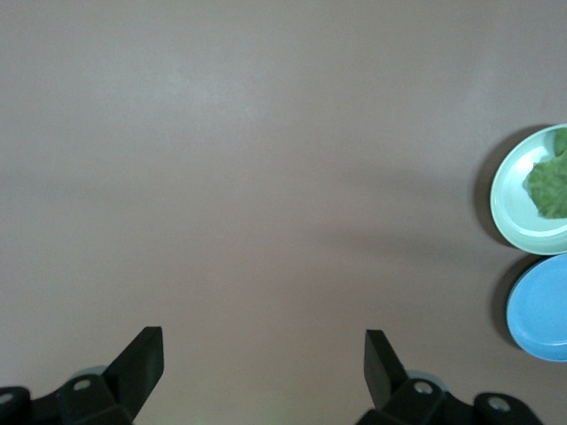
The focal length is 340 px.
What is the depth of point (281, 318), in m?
0.607
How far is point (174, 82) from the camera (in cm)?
52.3
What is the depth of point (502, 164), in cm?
50.4
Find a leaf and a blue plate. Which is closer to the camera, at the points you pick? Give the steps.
Leaf: at (546, 179), depth ≈ 52.1 cm
Blue plate: at (536, 314), depth ≈ 57.5 cm
Depths: 52.1 < 57.5
Answer: leaf
